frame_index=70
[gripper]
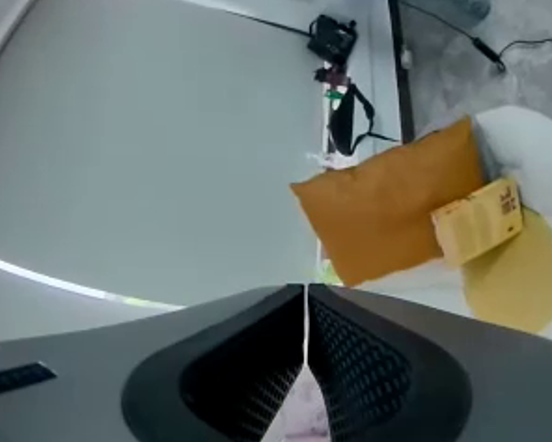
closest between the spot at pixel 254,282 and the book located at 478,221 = the book located at 478,221
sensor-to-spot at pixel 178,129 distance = 130.2cm
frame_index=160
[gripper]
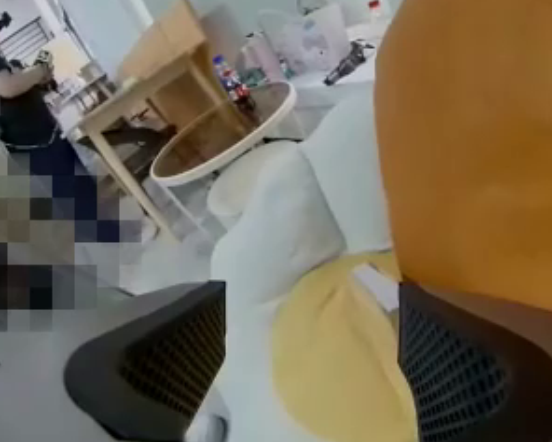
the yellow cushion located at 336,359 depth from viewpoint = 47.7cm
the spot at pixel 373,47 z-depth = 85.9cm
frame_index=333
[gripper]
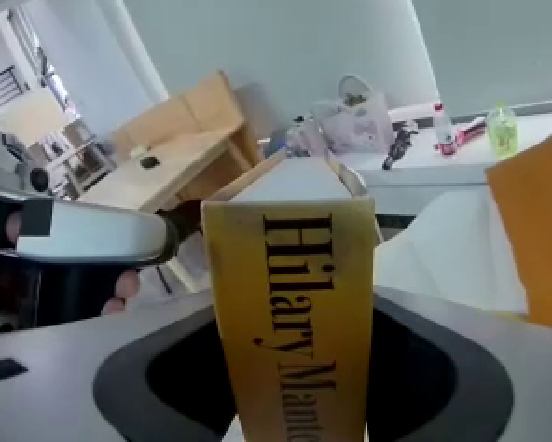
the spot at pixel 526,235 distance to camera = 46.1cm
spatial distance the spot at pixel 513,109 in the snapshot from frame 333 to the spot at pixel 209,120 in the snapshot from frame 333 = 138.2cm
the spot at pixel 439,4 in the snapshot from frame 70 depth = 115.9cm
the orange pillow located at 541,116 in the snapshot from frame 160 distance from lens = 11.8cm
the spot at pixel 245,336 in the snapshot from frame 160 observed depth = 60.5cm
